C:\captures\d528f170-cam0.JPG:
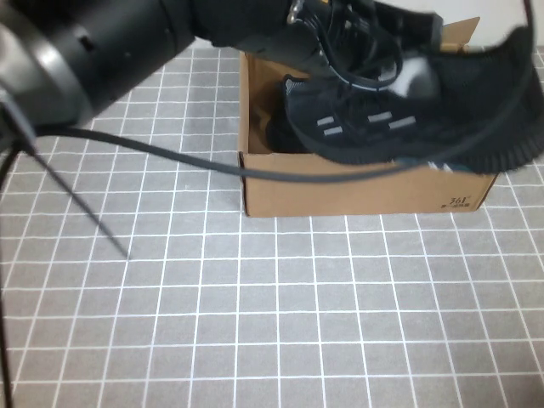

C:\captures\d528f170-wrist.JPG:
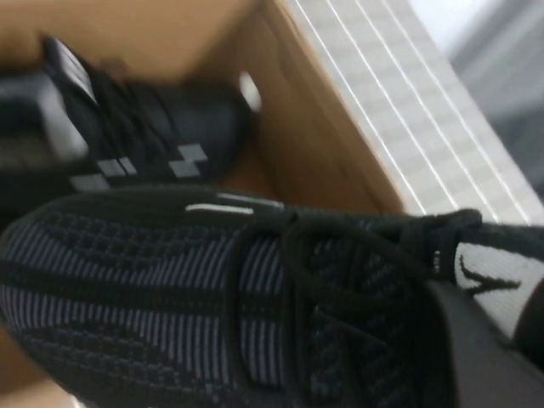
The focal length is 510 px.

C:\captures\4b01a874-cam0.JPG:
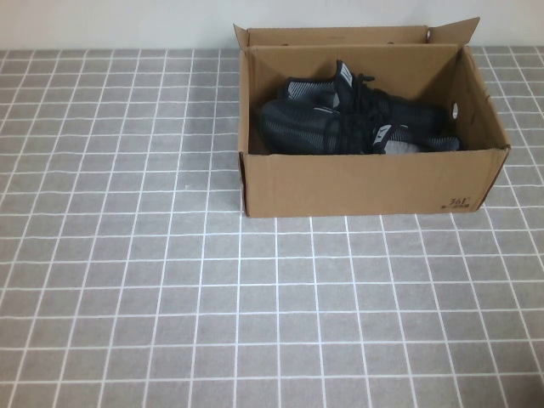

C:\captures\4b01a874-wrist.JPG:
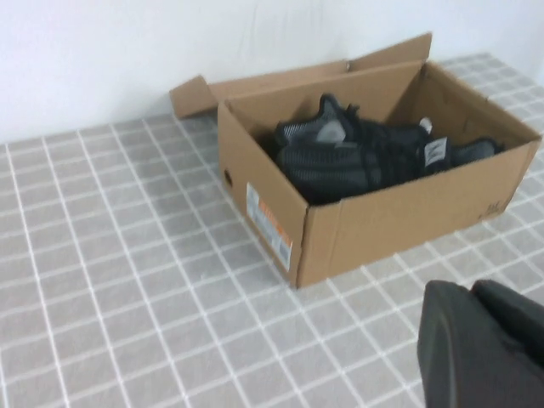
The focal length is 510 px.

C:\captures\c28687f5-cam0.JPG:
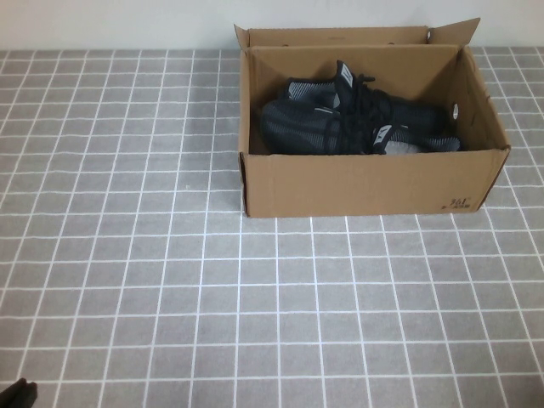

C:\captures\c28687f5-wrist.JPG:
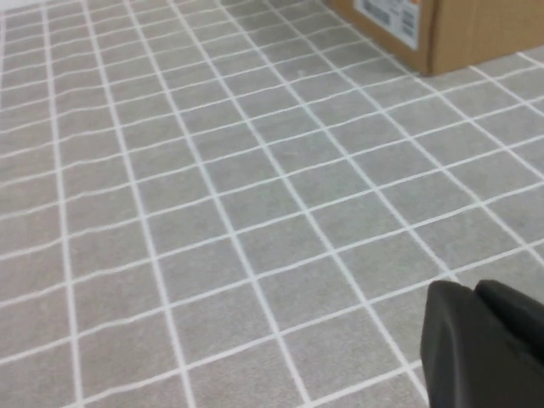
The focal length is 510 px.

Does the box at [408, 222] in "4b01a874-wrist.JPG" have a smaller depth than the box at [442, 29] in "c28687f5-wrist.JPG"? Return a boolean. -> false
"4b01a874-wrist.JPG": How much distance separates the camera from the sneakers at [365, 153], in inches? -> 22.8 inches
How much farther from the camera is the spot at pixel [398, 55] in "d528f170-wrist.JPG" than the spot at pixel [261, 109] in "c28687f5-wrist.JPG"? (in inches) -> 6.9 inches
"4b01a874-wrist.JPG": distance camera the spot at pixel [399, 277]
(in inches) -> 23.2 inches
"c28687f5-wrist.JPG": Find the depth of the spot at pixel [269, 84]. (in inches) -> 17.5 inches
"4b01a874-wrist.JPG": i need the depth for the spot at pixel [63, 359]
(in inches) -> 19.5 inches
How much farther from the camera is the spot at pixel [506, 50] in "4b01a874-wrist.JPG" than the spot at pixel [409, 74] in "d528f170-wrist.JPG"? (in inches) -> 19.6 inches
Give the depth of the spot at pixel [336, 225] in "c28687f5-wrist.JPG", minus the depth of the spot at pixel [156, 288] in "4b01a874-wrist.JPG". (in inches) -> -10.0 inches
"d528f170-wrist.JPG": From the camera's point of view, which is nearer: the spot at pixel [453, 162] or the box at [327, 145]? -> the box at [327, 145]
